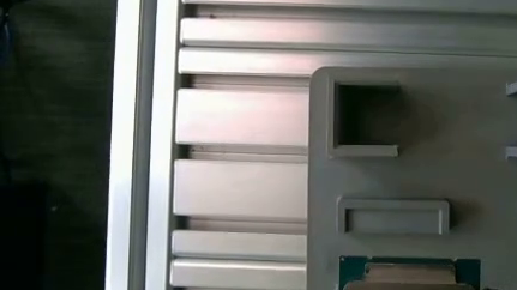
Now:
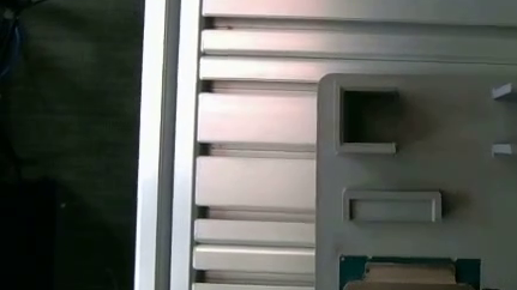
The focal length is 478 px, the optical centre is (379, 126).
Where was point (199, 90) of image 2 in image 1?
[178, 85]
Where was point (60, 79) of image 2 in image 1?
[51, 79]
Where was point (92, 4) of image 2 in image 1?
[85, 1]
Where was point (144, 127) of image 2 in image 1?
[116, 127]
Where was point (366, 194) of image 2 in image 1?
[364, 203]
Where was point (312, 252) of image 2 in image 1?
[303, 267]
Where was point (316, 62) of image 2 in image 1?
[309, 55]
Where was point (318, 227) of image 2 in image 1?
[310, 238]
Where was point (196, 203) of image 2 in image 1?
[174, 212]
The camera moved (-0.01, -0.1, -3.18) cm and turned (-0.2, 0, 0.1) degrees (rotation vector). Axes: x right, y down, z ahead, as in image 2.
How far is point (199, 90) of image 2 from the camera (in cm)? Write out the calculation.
Same point in image 1: (178, 85)
Lens distortion: small
Without the rotation = (178, 85) rotated by (0.2, 0, -0.1) degrees = (178, 84)
Parallax in x = 178 - 199 = -21 px
Pixels from centre = 178 - 379 = -201 px
Depth = (focal length * move right - pixels from centre * move ahead) / parallax = (478 * (-0.01) - (-201) * (-3.18)) / (-21) = (-4.78 - 639.18) / (-21) = -643.96 / (-21) = 30.7 cm
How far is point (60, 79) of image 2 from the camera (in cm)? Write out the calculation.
Same point in image 1: (51, 79)
Lens distortion: small
Without the rotation = (51, 79) rotated by (0.2, 0, -0.1) degrees = (51, 78)
Parallax in x = 51 - 60 = -9 px, too small to triangulate
Depth by eye ~ 114.8 cm
